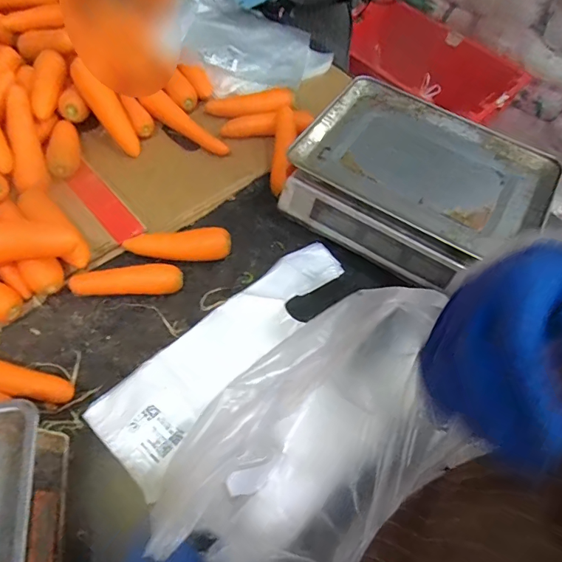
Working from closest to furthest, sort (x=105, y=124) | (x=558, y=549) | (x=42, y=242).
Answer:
(x=558, y=549), (x=42, y=242), (x=105, y=124)

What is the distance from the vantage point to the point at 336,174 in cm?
56.9

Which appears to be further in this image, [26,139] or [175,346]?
[26,139]

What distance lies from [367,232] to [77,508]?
1.516 feet

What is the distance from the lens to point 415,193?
55.6cm

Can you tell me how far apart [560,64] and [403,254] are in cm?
96.3

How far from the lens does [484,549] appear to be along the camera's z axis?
0.192m

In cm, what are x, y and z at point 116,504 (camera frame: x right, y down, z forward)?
(-17.0, 23.1, 43.5)

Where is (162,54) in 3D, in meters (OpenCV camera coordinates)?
(-0.202, -0.389, 0.731)

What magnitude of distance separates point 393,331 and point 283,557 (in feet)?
0.719

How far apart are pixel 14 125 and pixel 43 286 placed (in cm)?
23.3

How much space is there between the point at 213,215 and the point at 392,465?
0.416 metres

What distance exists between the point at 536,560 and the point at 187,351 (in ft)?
1.314

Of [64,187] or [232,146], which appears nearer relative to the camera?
[64,187]

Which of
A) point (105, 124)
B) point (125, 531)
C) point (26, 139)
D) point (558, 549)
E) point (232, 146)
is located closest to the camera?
point (558, 549)

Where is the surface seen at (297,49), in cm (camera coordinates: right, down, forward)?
(2.9, -41.6, 76.8)

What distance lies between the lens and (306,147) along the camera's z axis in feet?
1.890

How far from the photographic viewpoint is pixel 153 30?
2.513ft

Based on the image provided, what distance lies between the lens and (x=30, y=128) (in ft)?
1.890

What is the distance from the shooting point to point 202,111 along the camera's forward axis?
708 mm

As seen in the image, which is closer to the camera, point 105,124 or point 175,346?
point 175,346

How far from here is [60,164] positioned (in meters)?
0.580

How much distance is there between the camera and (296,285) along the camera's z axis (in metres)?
0.579
